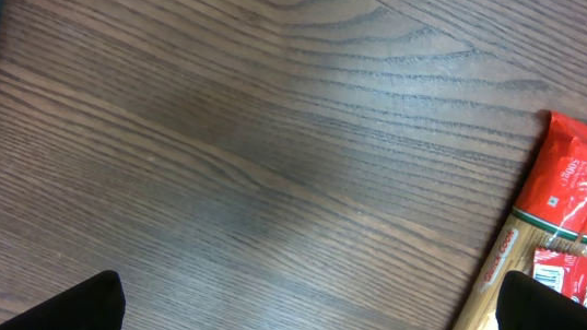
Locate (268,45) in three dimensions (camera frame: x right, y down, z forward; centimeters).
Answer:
(-1.6, -7.5, 22.3)

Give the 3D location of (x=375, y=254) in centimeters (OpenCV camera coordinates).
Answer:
(5.8, 6.3, 25.0)

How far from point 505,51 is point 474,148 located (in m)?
0.063

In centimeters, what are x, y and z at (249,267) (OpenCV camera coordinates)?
(-3.1, 7.4, 25.6)

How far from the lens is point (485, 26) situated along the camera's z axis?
0.215 meters

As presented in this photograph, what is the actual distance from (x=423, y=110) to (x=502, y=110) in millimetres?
52

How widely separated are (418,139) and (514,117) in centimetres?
6.4

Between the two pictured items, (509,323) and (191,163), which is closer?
(509,323)

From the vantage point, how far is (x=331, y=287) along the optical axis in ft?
0.845

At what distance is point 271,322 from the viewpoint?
0.872ft

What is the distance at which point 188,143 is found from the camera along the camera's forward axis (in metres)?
0.238

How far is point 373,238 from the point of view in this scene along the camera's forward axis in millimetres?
248

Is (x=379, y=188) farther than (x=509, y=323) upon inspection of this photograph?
Yes

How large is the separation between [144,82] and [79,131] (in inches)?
2.24

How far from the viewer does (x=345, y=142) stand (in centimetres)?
23.4

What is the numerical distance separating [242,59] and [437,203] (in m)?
0.162

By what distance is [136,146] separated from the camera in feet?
0.789

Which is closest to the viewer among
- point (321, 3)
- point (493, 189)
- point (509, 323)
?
point (509, 323)

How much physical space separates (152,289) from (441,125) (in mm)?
235

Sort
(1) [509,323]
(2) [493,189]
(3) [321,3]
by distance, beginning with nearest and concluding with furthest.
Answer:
(1) [509,323] → (3) [321,3] → (2) [493,189]

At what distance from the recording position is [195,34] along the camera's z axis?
22.3 centimetres

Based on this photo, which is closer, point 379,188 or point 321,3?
point 321,3

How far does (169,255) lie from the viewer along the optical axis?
0.257 metres
